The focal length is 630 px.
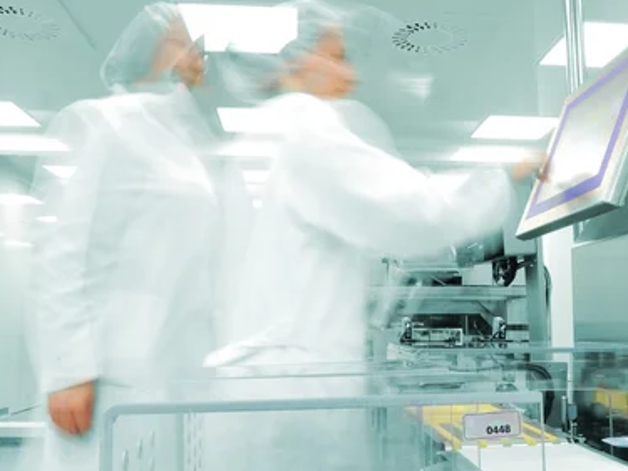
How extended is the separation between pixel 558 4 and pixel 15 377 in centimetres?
464

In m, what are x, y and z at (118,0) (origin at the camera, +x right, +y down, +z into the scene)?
(-0.87, -1.05, 2.92)

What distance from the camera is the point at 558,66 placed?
11.4 ft

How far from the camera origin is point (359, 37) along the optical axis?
1.45m

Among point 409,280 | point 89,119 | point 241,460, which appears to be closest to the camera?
point 241,460

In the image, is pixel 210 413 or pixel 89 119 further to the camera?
pixel 89 119

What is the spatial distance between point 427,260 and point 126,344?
3.40ft

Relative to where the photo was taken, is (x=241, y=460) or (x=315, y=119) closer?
(x=241, y=460)

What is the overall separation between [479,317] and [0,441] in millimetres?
3918

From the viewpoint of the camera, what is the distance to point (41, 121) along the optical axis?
15.7 feet

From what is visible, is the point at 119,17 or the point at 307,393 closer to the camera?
the point at 307,393

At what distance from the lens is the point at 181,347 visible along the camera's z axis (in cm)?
147

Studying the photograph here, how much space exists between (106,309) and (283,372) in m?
0.67

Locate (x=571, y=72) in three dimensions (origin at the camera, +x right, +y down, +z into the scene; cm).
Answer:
(62, -39, 148)

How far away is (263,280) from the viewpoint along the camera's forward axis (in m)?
1.26

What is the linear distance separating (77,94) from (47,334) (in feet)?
10.5

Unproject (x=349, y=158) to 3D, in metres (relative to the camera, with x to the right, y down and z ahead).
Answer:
(0.07, -0.15, 1.21)

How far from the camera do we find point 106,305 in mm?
1386

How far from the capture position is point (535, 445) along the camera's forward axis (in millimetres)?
681

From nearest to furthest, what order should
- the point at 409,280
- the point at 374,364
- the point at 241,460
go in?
the point at 241,460
the point at 374,364
the point at 409,280

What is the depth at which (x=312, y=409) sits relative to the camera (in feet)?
1.90

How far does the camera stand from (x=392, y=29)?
2970 millimetres

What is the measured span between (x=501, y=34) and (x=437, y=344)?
5.77 ft
